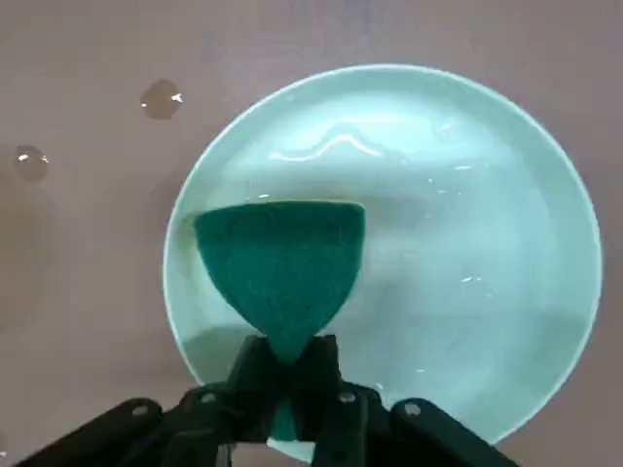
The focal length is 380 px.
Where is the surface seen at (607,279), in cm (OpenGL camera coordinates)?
(13.4, -1.9, -17.1)

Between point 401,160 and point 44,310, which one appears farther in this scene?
point 44,310

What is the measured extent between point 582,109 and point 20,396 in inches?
12.43

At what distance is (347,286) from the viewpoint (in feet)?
0.432

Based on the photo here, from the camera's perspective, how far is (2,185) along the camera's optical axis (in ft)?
0.598

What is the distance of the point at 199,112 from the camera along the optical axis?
6.58 inches

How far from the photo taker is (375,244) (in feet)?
0.563

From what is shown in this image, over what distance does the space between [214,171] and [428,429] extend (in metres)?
0.124

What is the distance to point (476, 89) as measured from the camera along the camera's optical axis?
139 mm

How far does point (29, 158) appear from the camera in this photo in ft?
0.584

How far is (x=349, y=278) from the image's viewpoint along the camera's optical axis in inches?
5.19

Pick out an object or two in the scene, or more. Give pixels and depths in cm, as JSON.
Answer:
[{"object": "IKEA plate", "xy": [467, 242], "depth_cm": 16.8}, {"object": "brown desk", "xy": [79, 242], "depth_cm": 18.6}, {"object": "sponge", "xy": [279, 269], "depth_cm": 13.1}]

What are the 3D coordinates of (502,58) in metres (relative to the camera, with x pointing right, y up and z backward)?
(0.077, 0.074, -0.153)

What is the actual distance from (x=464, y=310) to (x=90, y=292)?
0.186m

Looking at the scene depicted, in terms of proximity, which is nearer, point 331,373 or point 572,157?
point 331,373

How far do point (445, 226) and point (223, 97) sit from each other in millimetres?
113

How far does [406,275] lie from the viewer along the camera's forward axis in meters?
0.174

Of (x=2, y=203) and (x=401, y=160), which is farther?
(x=2, y=203)
